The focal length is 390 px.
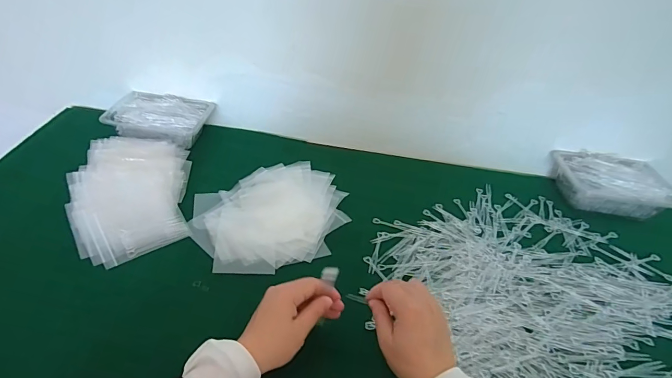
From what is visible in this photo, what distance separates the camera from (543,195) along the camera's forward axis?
742 mm

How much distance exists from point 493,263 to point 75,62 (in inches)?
43.42

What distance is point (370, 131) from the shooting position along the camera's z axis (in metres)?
0.78

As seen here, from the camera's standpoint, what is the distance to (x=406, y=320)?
1.291 feet

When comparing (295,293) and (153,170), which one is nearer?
(295,293)

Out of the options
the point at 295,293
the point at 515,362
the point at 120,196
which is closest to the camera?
the point at 295,293

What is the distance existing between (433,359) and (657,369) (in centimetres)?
31.6

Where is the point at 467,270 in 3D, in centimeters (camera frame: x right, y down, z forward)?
(18.0, 11.4, 55.9)

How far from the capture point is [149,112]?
68.1 centimetres

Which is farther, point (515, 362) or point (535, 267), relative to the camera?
point (535, 267)

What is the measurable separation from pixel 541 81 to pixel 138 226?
0.72 meters

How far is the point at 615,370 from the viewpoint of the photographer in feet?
1.57

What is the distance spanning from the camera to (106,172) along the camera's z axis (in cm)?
54.4

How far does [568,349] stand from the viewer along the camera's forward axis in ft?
1.61

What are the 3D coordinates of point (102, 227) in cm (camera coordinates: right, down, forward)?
(-31.7, 5.2, 49.9)

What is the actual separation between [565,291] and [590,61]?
0.41 metres

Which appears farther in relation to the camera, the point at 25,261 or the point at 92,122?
the point at 92,122

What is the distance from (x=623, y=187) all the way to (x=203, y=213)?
0.68 meters

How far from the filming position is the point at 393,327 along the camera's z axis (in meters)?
0.41

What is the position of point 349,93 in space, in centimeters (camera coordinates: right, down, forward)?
(2.4, -18.7, 77.6)

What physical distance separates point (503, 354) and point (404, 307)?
0.16 meters

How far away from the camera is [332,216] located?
0.60 m

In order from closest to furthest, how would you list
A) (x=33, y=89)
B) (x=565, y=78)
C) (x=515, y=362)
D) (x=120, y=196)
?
(x=515, y=362)
(x=120, y=196)
(x=565, y=78)
(x=33, y=89)
